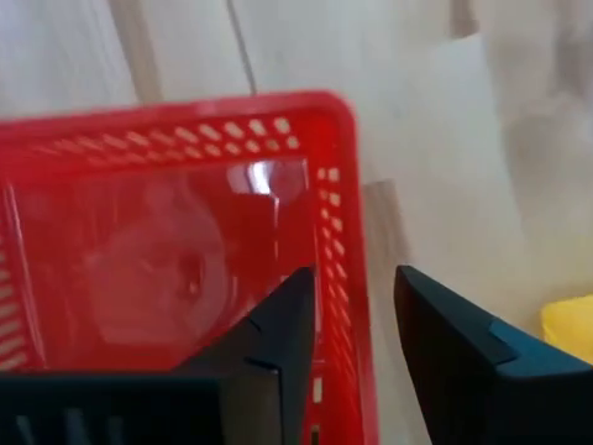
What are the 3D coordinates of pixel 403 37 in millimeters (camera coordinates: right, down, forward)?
(40, -69, 147)

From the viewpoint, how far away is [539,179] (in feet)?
0.486

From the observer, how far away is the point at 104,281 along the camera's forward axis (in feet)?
0.550

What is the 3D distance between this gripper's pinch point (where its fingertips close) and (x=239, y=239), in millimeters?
68

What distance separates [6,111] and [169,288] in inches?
3.75

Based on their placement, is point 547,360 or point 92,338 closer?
point 547,360

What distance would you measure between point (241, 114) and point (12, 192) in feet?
0.371

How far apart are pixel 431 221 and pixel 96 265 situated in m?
0.135

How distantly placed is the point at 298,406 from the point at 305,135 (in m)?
0.082

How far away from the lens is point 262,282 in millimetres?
162

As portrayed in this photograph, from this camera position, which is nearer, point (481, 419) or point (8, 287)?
point (481, 419)

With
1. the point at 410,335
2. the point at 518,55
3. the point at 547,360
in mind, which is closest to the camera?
the point at 547,360

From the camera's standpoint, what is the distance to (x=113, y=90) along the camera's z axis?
16.1 centimetres

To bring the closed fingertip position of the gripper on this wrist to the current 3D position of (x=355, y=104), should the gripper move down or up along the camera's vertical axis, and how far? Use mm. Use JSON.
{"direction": "up", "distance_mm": 64}

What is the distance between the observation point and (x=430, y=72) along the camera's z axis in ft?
0.483

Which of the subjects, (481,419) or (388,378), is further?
(388,378)

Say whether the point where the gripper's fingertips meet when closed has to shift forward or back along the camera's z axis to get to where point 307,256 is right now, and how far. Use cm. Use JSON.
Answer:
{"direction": "forward", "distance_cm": 5.1}

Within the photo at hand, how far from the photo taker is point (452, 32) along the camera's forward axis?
14.4cm

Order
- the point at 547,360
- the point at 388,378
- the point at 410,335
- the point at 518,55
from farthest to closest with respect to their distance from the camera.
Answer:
the point at 388,378 > the point at 518,55 > the point at 410,335 > the point at 547,360

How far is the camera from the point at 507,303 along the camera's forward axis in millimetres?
156

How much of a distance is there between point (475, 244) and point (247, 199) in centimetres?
9.1

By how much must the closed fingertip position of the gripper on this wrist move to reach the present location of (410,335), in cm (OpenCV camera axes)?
(0.7, 0.8, -1.7)

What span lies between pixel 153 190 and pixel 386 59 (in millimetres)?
102

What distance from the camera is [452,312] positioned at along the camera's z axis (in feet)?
0.248

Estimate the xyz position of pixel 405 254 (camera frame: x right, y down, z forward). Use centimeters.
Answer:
(4.4, 1.3, 15.8)

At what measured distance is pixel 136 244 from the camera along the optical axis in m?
0.164

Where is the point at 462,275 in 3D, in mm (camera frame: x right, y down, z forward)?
(67, 21, 157)
